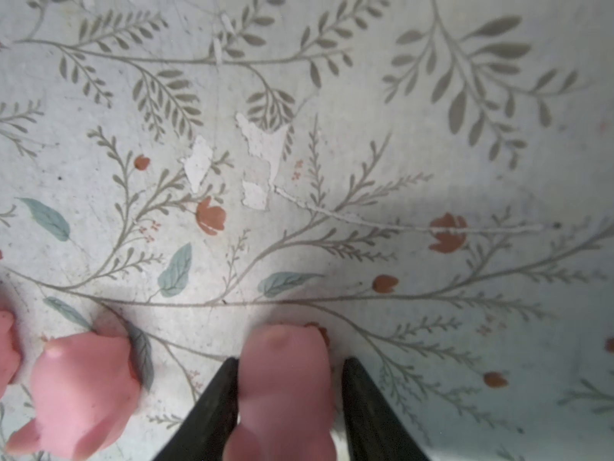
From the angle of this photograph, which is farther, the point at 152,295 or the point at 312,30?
the point at 152,295

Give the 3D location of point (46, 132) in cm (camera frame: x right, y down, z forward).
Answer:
(-10.4, -3.6, 9.6)

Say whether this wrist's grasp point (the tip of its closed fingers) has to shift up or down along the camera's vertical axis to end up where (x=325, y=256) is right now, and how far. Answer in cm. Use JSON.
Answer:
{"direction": "up", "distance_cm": 4.0}

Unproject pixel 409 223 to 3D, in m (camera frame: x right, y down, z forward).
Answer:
(0.033, -0.002, 0.086)

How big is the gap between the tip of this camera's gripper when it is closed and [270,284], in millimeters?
31

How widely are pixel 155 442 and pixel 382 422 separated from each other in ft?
0.36

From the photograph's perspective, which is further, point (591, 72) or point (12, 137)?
point (12, 137)

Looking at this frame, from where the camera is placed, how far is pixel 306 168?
8.7 cm

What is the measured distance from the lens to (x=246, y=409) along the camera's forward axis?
8.1 centimetres

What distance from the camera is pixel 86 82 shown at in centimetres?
9.1

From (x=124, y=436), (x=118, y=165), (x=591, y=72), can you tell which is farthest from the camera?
(x=124, y=436)

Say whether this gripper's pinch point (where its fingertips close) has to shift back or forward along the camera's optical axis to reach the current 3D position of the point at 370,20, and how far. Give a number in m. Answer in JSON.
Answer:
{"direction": "back", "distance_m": 0.018}

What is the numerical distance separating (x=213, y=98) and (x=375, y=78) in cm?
5.3

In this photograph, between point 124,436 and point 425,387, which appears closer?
point 425,387

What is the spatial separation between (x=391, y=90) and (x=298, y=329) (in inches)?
3.07

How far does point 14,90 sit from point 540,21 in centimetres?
18.1

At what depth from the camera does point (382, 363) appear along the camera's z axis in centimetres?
9.6

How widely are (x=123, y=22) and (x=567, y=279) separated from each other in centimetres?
16.5

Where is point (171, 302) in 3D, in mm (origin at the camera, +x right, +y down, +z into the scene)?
(-55, 27, 102)

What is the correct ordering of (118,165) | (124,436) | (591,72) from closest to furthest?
1. (591,72)
2. (118,165)
3. (124,436)

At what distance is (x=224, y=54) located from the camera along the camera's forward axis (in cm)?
8.4

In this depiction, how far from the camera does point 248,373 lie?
82 millimetres

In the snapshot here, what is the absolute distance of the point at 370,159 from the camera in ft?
0.28

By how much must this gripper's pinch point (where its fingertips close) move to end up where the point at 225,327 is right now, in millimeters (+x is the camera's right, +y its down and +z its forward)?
(-26, -13, 6)

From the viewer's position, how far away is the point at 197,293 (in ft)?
0.33

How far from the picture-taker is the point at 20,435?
0.283ft

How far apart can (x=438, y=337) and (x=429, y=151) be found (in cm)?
5.8
